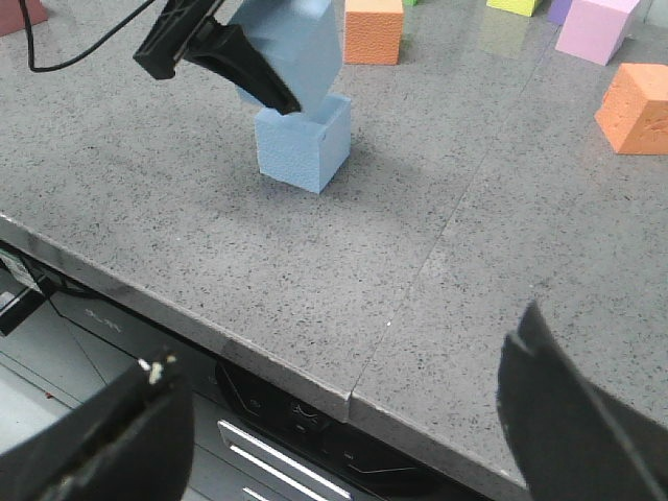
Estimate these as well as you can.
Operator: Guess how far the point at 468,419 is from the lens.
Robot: roughly 31.2 cm
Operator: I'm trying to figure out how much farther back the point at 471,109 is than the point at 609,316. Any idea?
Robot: roughly 16.4 cm
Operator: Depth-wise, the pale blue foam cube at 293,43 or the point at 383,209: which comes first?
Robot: the pale blue foam cube at 293,43
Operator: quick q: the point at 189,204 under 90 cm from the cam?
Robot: yes
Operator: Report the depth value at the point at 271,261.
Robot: roughly 38.9 cm
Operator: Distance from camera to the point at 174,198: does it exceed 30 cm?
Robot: yes
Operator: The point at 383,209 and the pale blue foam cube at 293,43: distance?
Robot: roughly 15.4 cm
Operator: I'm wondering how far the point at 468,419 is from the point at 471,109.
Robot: roughly 32.7 cm
